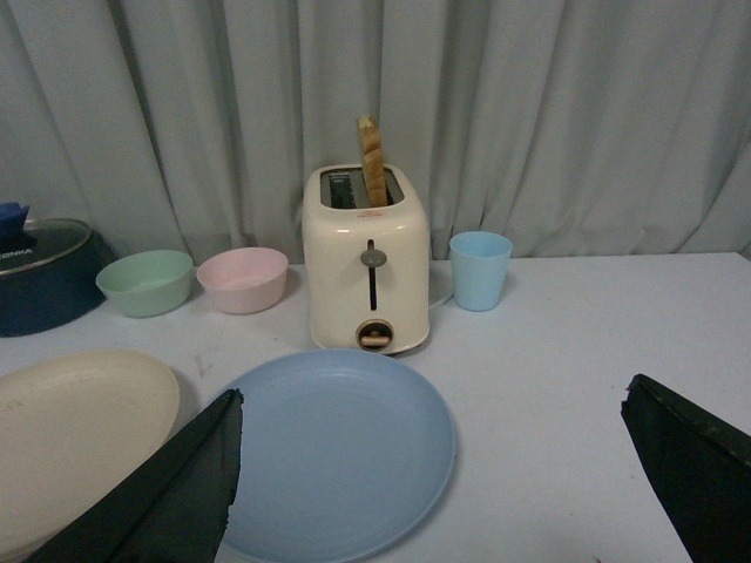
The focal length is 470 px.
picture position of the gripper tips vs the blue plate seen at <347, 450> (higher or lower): higher
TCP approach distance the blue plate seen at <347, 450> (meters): 0.203
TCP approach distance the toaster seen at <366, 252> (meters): 0.313
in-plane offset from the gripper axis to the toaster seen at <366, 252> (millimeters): 18 left and 118 down
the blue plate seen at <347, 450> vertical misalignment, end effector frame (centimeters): 25.5 down
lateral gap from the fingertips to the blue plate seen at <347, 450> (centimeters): 3.3 left
